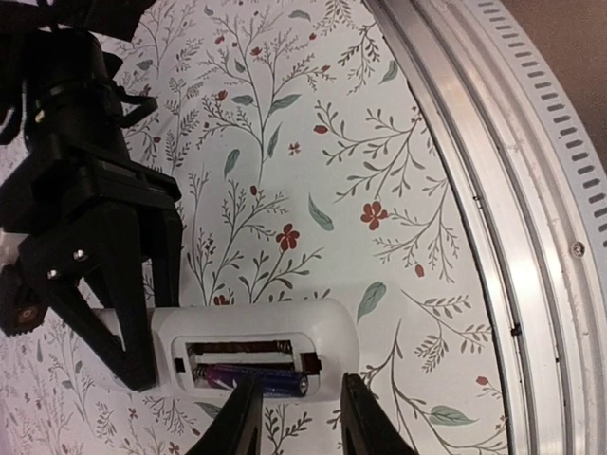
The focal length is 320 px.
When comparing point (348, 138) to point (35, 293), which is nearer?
point (35, 293)

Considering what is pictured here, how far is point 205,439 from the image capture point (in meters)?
0.058

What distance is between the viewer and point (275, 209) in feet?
0.790

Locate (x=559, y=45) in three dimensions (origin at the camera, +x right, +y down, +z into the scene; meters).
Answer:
(0.229, -0.158, 0.193)

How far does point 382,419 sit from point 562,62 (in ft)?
0.990

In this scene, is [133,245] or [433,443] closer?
[133,245]

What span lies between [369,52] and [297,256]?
18.1 centimetres

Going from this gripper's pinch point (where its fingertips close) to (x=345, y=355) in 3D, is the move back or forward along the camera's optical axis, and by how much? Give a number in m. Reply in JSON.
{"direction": "forward", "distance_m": 0.023}

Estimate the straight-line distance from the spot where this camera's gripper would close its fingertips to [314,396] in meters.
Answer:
0.028

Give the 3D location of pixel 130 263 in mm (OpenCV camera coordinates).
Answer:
(-68, 16, 117)

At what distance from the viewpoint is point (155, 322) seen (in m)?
0.126

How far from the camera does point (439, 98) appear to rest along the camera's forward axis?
219 millimetres

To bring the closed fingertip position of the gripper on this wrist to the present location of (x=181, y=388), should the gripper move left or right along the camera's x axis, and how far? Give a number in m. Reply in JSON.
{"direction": "left", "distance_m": 0.052}

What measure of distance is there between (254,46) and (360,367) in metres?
0.296

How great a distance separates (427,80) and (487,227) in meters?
0.123

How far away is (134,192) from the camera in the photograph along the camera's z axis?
129 mm

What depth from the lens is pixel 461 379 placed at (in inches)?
6.93

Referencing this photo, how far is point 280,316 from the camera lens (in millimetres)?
121

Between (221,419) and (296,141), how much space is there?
0.213 metres

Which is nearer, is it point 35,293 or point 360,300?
point 35,293

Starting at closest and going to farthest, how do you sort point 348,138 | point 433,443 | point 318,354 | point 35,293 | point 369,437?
point 369,437, point 318,354, point 35,293, point 433,443, point 348,138

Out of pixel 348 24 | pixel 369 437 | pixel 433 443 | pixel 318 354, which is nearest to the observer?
pixel 369 437

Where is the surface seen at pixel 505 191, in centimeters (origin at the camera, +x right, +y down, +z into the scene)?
(14.0, -2.1, 19.2)

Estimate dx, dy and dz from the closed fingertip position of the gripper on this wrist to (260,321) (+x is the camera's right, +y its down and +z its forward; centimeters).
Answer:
(-1.6, -1.4, 2.8)

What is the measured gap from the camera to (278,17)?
0.942ft

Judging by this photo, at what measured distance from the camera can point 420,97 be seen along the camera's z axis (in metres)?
0.224

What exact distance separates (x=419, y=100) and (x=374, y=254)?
122 millimetres
